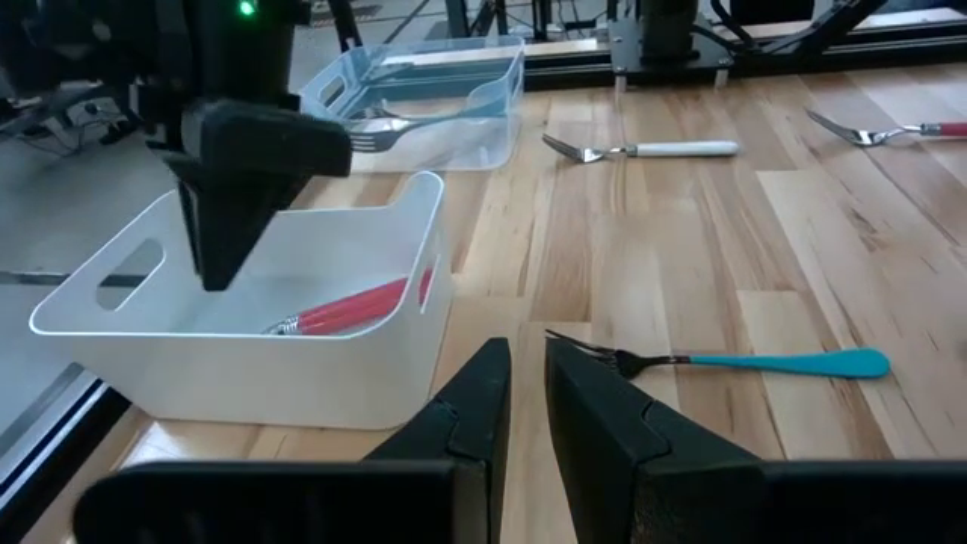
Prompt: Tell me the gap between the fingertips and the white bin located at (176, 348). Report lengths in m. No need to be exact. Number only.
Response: 0.19

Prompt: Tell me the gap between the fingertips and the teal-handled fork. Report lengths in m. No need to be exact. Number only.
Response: 0.23

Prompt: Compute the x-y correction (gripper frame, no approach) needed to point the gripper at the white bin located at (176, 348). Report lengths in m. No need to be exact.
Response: left: 0.16 / down: 0.05

